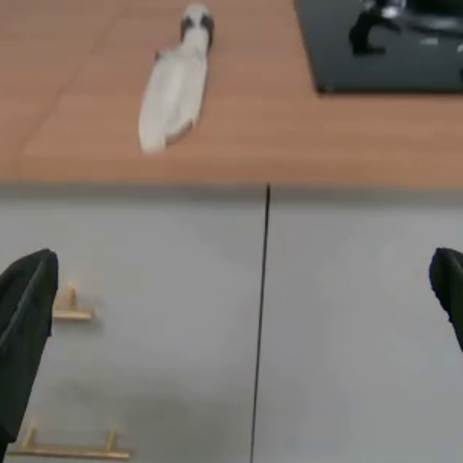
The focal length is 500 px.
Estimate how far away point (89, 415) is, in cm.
49.4
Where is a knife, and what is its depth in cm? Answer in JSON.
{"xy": [177, 81], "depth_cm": 31.0}
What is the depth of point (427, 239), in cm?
31.0
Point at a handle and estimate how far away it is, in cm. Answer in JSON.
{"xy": [32, 450], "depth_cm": 53.1}
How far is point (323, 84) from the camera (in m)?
0.321
